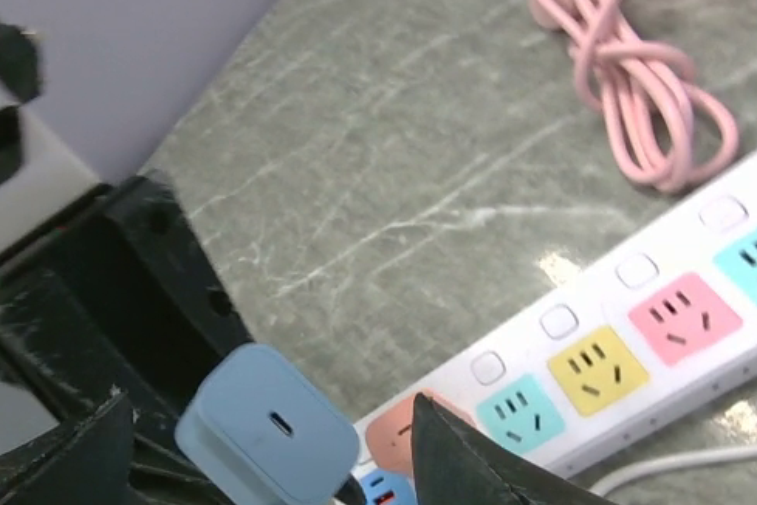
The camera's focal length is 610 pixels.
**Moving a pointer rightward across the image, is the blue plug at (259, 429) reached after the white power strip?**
no

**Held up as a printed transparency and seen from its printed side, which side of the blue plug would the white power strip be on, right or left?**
right

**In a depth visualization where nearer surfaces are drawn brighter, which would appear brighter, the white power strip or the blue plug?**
the blue plug

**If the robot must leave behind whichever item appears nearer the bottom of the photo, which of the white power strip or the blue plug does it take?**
the white power strip

